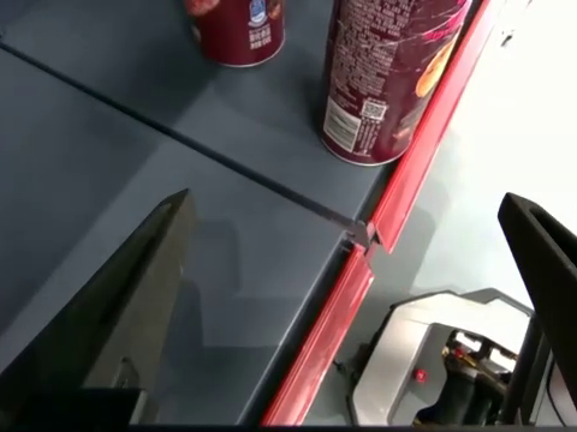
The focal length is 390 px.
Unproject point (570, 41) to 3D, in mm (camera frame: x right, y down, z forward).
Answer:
(1104, -686, 1482)

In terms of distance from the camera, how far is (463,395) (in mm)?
882

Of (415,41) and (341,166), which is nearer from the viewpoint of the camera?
(415,41)

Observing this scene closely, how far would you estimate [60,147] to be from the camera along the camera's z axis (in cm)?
27.3

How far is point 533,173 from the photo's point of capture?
123.4 cm

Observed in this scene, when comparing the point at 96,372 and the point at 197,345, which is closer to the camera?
the point at 96,372

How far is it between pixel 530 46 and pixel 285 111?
1632mm

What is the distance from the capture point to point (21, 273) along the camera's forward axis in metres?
0.24

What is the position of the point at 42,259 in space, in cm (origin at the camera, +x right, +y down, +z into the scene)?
(-14.1, 2.6, 24.2)

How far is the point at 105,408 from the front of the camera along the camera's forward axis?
65 mm

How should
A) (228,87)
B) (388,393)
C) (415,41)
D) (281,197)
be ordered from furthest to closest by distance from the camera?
(388,393), (228,87), (281,197), (415,41)

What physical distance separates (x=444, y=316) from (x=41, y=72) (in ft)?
3.01

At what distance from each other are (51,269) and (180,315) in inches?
3.19

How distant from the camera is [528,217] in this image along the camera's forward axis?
106 mm

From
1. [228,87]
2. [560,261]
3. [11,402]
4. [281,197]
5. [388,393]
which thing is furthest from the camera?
[388,393]

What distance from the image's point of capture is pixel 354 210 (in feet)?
0.81

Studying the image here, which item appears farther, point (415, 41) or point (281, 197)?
point (281, 197)

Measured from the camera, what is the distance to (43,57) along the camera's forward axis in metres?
0.30

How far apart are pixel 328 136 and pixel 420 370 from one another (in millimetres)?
805

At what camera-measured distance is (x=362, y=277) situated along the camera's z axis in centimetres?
25.4

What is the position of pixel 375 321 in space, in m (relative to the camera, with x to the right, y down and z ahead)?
(0.240, 0.289, 1.067)

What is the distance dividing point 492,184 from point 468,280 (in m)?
0.34

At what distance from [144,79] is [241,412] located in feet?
0.76
